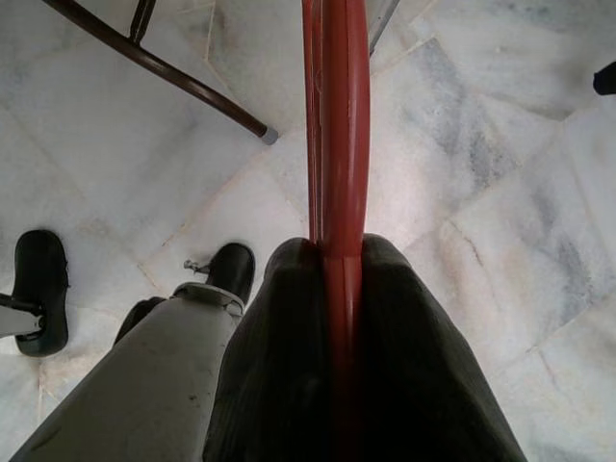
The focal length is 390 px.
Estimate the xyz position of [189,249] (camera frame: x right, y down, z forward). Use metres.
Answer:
(-0.189, 0.036, 0.617)

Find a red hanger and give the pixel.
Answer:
(336, 115)

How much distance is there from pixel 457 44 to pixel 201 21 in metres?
0.413

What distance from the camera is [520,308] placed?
67.1 centimetres

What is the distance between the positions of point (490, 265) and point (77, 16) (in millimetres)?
683

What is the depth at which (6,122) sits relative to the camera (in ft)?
1.922

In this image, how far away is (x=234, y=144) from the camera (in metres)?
0.611

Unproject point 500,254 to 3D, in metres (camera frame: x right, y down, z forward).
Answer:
(0.329, 0.047, 0.662)

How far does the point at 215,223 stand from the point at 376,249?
0.563m

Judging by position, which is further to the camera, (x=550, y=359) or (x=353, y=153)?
(x=550, y=359)

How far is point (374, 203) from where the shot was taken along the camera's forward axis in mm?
637

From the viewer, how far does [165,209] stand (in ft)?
2.004

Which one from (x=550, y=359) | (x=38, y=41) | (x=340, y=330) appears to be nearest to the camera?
(x=340, y=330)

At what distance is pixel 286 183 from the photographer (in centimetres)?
62.1

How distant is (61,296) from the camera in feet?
1.966

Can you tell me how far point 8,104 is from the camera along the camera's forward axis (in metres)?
0.584

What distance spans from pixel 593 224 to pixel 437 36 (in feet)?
1.387

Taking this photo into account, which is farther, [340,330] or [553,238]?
[553,238]

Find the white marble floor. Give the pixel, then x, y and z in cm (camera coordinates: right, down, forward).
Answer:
[500, 192], at (32.7, -6.0, 65.5)
